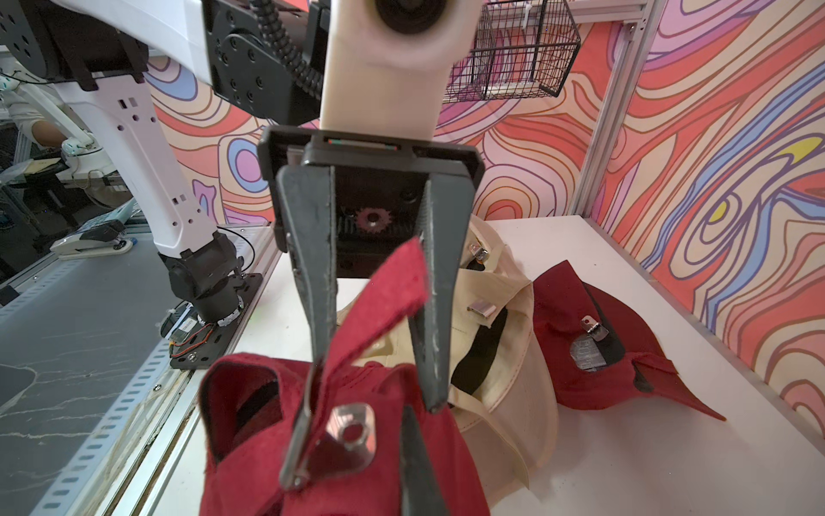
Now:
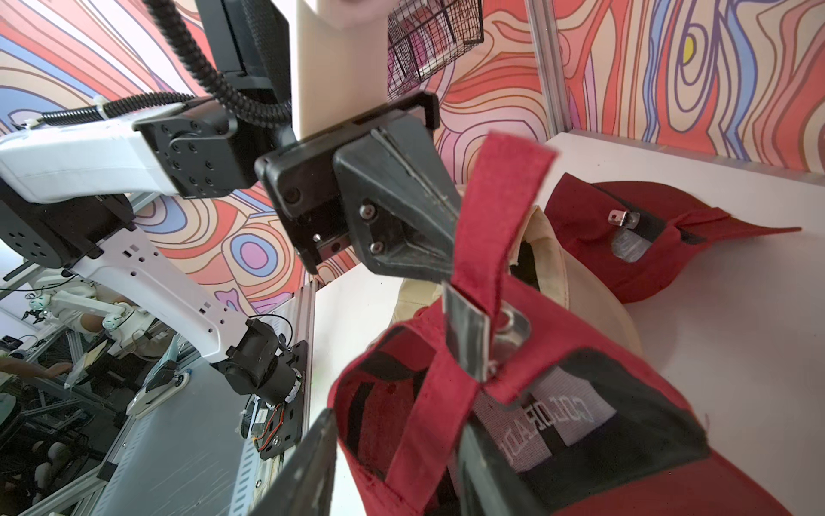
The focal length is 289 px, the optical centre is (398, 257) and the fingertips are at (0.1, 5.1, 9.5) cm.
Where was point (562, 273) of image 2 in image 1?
[522, 352]
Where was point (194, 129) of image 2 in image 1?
[261, 37]
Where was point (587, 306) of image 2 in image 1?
[527, 390]
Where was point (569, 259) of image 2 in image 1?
[532, 340]
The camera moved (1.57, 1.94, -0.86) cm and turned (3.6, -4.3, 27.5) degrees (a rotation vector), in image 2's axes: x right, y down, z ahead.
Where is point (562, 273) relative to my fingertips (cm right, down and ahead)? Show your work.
Same point in image 1: (522, 352)
Lens distortion: small, but non-square pixels can throw off triangulation
Estimated depth ≈ 29.0 cm
Right of the camera = (x − centre x) × depth / focal length = (562 − 398) × 29.0 / 289 = 16.5 cm
Down from the camera = (y − centre y) × depth / focal length = (273 − 257) × 29.0 / 289 = 1.6 cm
Offset = (right, down, depth) − fingertips = (16.5, 1.6, 29.0) − (0.1, 5.1, 9.5) = (16.4, -3.5, 19.5) cm
Between the fingers? no
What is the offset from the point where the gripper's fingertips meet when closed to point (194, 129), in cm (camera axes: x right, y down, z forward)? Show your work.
Same point in image 1: (261, 37)
Lens distortion: small, but non-square pixels can throw off triangulation
Estimated depth ≈ 20.6 cm
Right of the camera ≈ -14.5 cm
Down from the camera ≈ -8.5 cm
Offset = (right, down, depth) − fingertips = (-14.5, -8.5, 20.6) − (0.1, 5.1, 9.5) = (-14.6, -13.6, 11.1) cm
Between the fingers? no
